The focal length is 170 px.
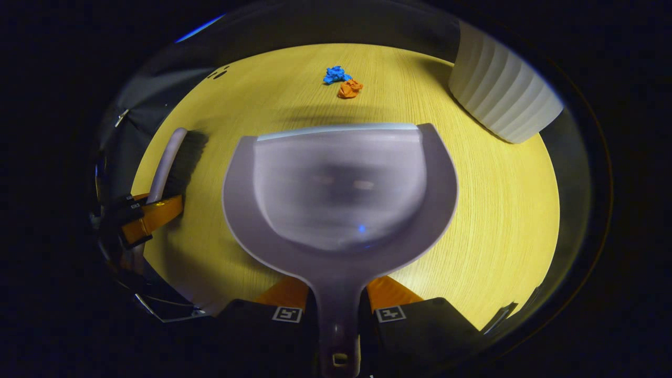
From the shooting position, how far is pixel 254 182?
167 millimetres

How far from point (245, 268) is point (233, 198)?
85mm

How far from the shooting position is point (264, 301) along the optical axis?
0.076 meters

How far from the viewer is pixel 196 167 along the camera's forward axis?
0.624 ft

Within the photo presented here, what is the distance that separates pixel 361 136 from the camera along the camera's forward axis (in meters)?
0.165

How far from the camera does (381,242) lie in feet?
0.456

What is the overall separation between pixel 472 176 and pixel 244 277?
0.283 meters

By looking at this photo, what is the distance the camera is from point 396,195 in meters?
0.150

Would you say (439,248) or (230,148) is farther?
(230,148)

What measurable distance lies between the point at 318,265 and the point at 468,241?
5.86 inches

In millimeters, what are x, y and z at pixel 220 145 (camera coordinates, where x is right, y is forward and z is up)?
(-172, 196, 80)

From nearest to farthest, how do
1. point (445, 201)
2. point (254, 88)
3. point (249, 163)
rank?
point (445, 201) < point (249, 163) < point (254, 88)

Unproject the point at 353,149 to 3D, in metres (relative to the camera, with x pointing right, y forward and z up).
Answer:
(0.016, 0.165, 0.050)

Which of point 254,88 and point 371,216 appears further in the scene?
point 254,88

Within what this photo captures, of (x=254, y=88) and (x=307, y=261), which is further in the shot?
(x=254, y=88)

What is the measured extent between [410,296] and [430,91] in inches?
12.00

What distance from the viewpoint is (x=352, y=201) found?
0.154 m

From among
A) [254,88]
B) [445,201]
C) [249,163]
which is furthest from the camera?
[254,88]

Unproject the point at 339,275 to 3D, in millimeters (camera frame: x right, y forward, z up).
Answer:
(2, 113, -70)

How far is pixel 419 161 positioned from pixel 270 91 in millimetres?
265

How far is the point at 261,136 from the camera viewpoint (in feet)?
0.588

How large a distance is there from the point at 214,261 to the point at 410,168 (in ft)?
0.831

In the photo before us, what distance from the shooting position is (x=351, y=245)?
142mm
